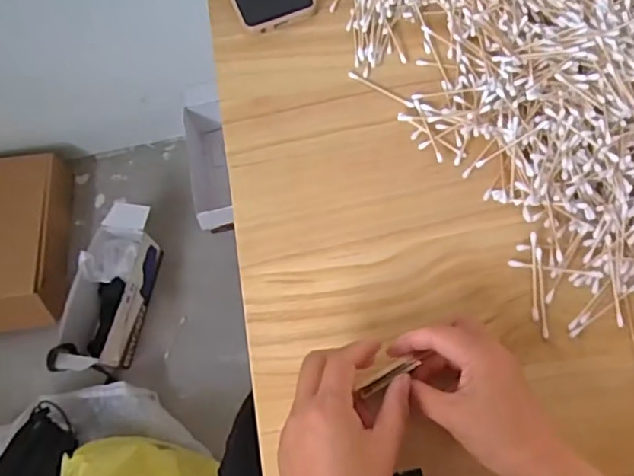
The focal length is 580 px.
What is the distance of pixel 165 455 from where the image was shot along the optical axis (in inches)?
32.44

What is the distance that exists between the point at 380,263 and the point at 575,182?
6.86 inches

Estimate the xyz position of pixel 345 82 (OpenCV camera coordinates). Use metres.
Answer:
(0.027, -0.150, 0.555)

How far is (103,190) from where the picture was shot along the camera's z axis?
1156 millimetres

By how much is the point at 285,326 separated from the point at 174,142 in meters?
0.794

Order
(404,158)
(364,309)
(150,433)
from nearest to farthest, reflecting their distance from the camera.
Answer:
(364,309)
(404,158)
(150,433)

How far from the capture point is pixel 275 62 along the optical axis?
1.858 ft

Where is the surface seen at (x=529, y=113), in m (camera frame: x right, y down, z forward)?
(0.192, -0.112, 0.513)

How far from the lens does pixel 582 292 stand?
18.05 inches

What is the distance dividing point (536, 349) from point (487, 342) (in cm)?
7.6

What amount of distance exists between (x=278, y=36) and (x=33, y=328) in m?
0.734

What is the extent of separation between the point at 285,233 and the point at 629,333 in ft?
0.942

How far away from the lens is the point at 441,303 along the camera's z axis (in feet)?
1.544

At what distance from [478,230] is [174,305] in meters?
0.695

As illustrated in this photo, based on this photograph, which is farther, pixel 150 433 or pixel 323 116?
pixel 150 433

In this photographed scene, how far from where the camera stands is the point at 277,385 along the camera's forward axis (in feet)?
1.493

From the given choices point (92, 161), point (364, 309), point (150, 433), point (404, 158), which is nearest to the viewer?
point (364, 309)

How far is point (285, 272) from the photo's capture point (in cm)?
49.0

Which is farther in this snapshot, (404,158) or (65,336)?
(65,336)

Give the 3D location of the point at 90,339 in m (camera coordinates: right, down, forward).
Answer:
(-0.377, 0.167, 1.010)

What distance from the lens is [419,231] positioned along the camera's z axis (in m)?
0.497

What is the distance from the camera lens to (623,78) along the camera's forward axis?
0.488 m

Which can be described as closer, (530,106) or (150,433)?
(530,106)
